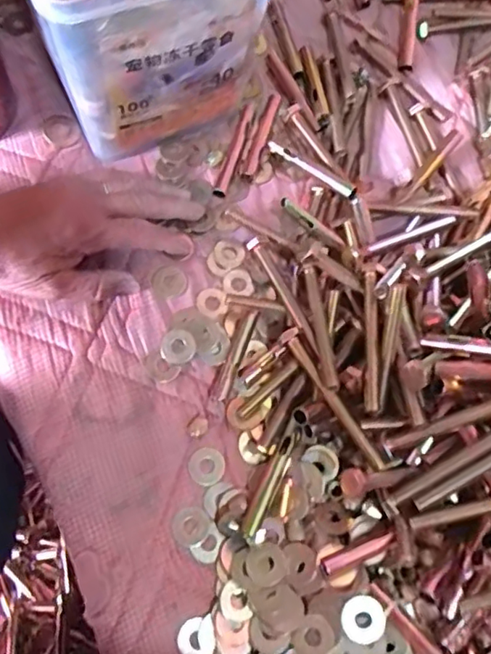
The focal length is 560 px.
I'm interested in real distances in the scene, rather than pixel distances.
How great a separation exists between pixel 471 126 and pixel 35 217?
0.36 metres

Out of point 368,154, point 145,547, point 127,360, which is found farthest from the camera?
point 368,154

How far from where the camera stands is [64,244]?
37.3 centimetres

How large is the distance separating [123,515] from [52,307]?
0.500ft

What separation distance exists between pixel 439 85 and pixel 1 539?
50.4 centimetres

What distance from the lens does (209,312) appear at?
40.9cm

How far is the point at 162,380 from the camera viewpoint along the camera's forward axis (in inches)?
15.53

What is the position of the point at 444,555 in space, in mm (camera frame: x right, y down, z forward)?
(120, 140, 347)

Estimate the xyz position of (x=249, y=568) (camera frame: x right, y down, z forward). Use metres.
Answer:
(0.002, 0.153, 0.354)

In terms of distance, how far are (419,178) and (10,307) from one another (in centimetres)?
33.0

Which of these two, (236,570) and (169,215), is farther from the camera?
(169,215)

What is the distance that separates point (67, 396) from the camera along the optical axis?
0.38m

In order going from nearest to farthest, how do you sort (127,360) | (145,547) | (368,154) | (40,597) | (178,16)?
(178,16)
(145,547)
(127,360)
(368,154)
(40,597)

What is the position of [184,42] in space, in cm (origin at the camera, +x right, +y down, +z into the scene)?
(-3.9, -17.7, 34.6)

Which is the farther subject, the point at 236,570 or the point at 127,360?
the point at 127,360

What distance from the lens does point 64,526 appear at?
1.180 ft

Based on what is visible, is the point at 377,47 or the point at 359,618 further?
the point at 377,47

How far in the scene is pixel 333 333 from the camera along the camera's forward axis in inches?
15.62

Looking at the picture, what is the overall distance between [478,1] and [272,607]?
0.53 m

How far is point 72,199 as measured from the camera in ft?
1.25

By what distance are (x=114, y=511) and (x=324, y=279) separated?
0.22 meters

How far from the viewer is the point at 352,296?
0.41m

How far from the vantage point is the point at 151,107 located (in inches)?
15.56
